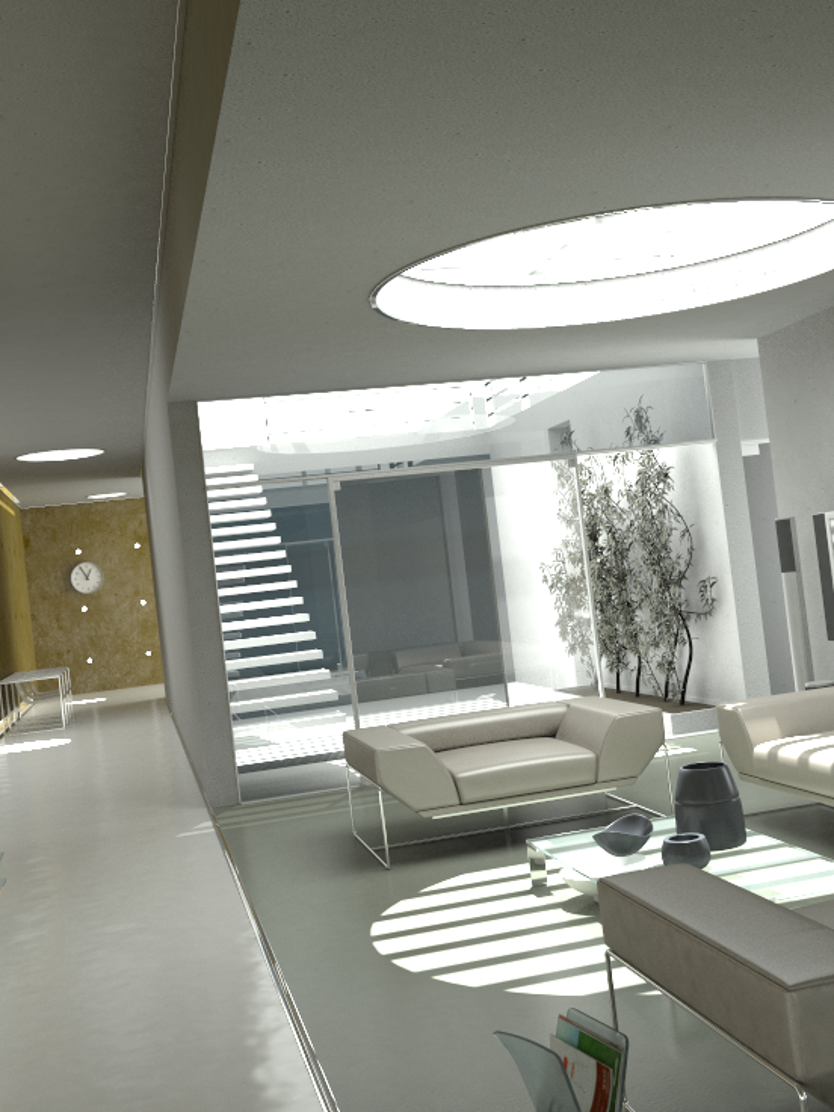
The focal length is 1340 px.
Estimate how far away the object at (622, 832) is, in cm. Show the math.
Endpoints: (604, 850), (650, 821)
Actual size: about 21.4 cm
Apparent size = sqrt((650 - 604)^2 + (850 - 821)^2) = 54 px
Distance = focal length * actual size / apparent size = 1340 * 21.4 / 54 = 531.0 cm
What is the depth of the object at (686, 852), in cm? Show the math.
Endpoints: (661, 851), (710, 851)
Actual size: about 17.9 cm
Apparent size = 710 - 661 = 49 px
Distance = focal length * actual size / apparent size = 1340 * 17.9 / 49 = 489.5 cm
